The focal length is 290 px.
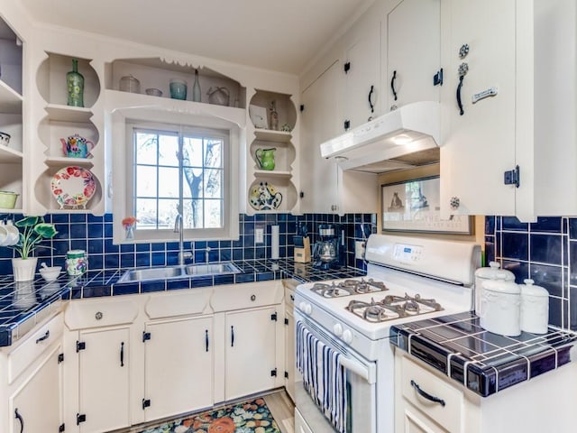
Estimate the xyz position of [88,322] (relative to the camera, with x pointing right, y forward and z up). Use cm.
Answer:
(-113, 161, -60)

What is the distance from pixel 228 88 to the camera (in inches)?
97.0

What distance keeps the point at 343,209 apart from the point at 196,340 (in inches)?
49.3

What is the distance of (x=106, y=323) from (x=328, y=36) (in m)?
2.26

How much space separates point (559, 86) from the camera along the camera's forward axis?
88 centimetres

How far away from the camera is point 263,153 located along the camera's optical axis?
2457 millimetres

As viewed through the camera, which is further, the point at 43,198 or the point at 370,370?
the point at 43,198

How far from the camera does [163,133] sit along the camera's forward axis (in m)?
2.36

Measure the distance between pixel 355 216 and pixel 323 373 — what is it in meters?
1.12

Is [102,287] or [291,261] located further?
[291,261]

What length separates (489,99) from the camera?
975 millimetres

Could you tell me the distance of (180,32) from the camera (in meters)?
1.86

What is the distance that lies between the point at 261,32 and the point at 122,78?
3.65 feet

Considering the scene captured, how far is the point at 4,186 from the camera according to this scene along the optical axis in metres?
1.85

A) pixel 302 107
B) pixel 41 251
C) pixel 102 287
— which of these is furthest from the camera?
pixel 302 107

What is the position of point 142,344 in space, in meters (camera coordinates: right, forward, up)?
(-0.87, 1.71, -0.76)

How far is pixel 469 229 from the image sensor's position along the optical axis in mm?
1324

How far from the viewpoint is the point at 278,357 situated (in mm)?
2037

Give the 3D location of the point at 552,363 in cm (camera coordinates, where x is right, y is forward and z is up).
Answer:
(81, 88, -45)

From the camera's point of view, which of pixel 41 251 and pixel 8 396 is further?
pixel 41 251

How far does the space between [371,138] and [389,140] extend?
83 mm

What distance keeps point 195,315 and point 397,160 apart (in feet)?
4.97

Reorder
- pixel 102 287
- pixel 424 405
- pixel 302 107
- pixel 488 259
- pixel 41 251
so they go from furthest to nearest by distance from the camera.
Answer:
1. pixel 302 107
2. pixel 41 251
3. pixel 102 287
4. pixel 488 259
5. pixel 424 405
